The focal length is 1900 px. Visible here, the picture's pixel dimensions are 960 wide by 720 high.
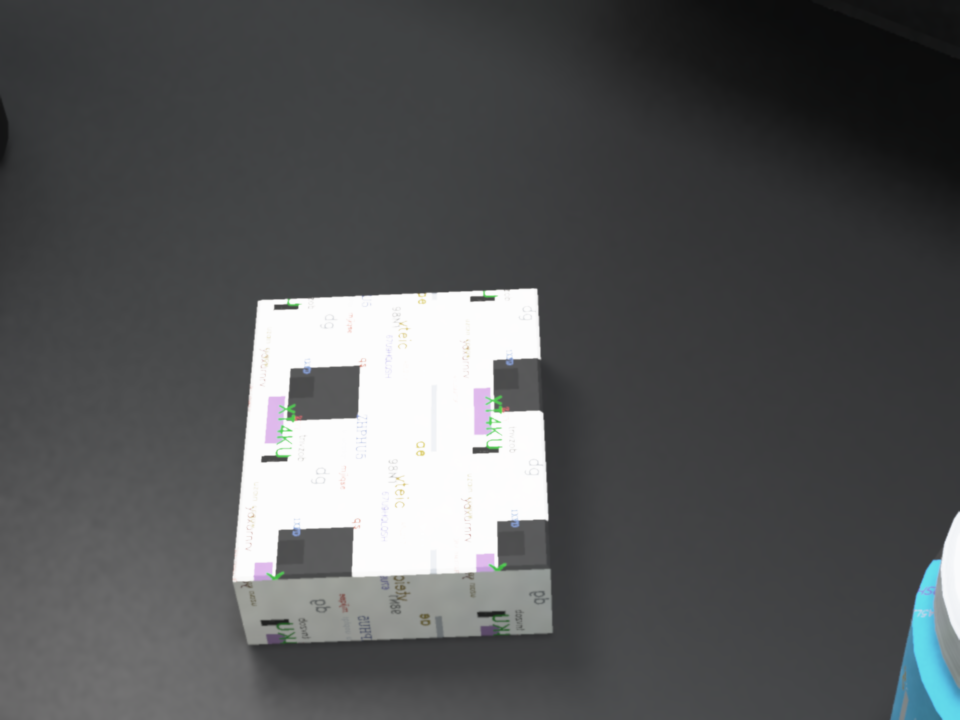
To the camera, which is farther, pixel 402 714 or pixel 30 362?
pixel 30 362

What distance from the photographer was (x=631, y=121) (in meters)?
0.58

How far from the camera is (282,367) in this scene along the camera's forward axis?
48.3cm

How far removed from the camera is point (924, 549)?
0.47 m

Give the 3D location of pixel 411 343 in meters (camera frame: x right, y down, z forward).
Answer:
(-0.018, -0.004, 0.486)

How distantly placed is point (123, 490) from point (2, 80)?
0.595 feet

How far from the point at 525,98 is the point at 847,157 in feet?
0.33

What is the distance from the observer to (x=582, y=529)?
1.568 feet

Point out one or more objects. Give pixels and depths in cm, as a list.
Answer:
- box (394,470): 45.8 cm

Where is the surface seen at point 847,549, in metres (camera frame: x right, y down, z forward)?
(0.091, 0.047, 0.470)

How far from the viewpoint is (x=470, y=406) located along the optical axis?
0.47 meters

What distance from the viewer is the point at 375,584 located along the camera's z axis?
44.1cm

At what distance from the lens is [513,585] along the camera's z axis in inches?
17.39

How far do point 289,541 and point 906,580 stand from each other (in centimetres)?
15.0

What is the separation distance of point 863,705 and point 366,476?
129mm

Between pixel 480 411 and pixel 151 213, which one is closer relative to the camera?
pixel 480 411

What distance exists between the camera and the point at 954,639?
34.0 cm

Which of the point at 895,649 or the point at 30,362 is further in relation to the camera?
the point at 30,362
